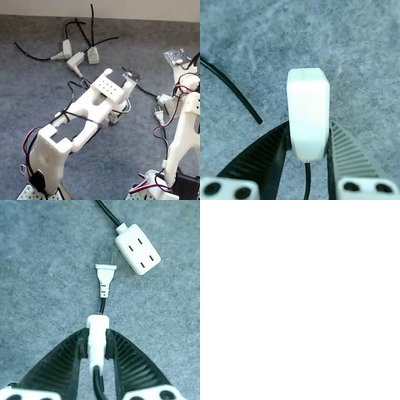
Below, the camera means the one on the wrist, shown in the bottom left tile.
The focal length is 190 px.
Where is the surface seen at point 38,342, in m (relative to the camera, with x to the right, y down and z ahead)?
(-0.076, 0.052, 0.239)

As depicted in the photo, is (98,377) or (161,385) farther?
(98,377)

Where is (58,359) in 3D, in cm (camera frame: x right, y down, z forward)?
(-2.1, 3.1, 9.8)

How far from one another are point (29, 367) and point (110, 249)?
17.9cm

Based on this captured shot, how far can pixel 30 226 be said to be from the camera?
0.678 feet

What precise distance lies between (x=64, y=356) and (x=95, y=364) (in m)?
0.018

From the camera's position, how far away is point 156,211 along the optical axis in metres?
0.211

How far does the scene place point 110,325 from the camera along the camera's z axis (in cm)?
24.0

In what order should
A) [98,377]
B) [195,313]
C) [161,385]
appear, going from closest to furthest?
[161,385]
[98,377]
[195,313]

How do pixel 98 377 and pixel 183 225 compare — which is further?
pixel 183 225

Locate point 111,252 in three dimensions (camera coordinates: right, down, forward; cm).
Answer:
(1.3, -5.5, 21.8)

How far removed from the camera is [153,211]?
8.29 inches

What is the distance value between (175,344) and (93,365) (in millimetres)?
184

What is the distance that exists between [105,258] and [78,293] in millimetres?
53

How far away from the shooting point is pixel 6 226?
205mm

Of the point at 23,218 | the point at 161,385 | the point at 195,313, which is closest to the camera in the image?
the point at 161,385

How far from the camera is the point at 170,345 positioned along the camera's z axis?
0.829ft

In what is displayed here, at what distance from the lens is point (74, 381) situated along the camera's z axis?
3.48 inches

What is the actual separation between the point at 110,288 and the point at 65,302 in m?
0.056

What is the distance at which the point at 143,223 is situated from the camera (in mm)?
213

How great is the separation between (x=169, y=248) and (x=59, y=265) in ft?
0.429

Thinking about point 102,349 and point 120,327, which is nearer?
point 102,349

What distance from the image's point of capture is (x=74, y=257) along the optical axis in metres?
0.217
